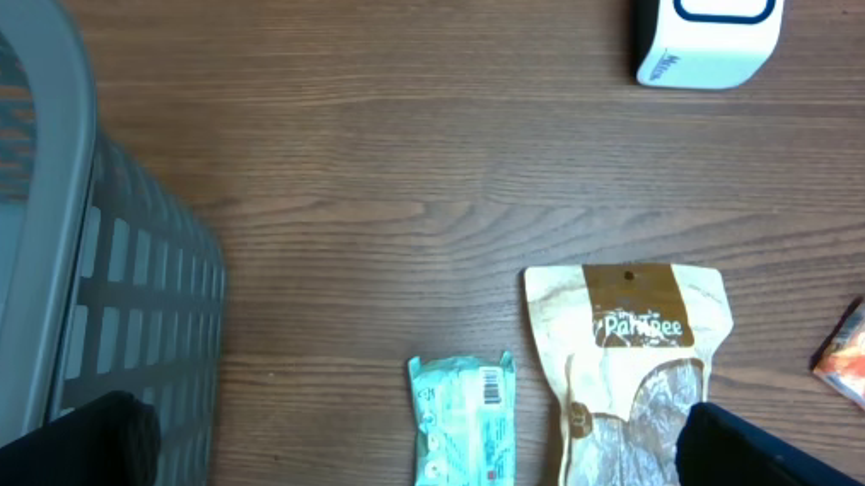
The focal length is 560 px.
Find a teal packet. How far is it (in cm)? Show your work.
Position in the image: (463, 387)
Edge pixels: (416, 448), (513, 444)
Size in the image = sqrt((513 - 416)**2 + (448 - 444)**2) = 97 px
True size ~ 6.8 cm
Distance from the camera = focal length * true size / size in the image = 560 * 6.8 / 97 = 39.3 cm
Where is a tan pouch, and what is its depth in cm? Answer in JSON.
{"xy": [633, 321], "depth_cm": 39.0}
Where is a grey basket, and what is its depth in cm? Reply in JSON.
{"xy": [45, 270], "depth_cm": 13.1}
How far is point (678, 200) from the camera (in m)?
0.439
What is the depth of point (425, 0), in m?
0.473
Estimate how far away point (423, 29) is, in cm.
46.8
